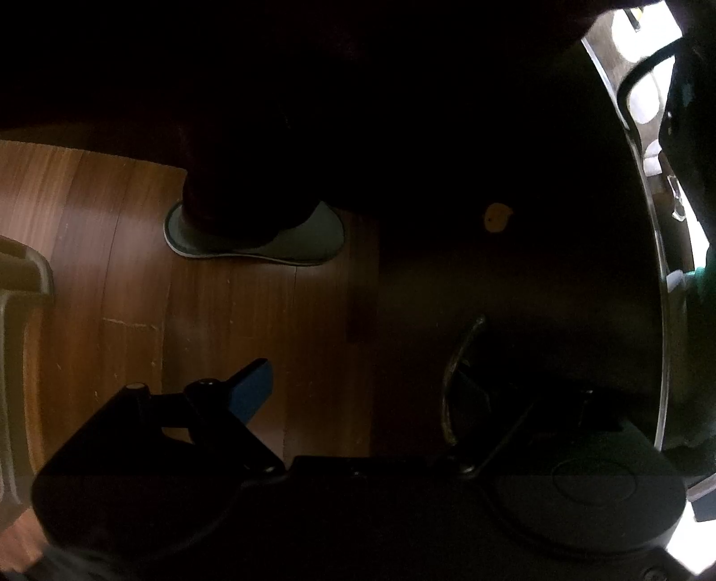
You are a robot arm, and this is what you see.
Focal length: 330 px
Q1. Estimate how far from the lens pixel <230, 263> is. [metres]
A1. Approximately 0.68 m.

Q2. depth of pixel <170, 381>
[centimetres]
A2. About 59 cm from the camera.

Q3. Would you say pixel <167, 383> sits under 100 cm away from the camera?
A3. Yep.

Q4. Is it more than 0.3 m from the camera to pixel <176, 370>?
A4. Yep.

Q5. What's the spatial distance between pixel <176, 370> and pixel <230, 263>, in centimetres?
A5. ~26 cm

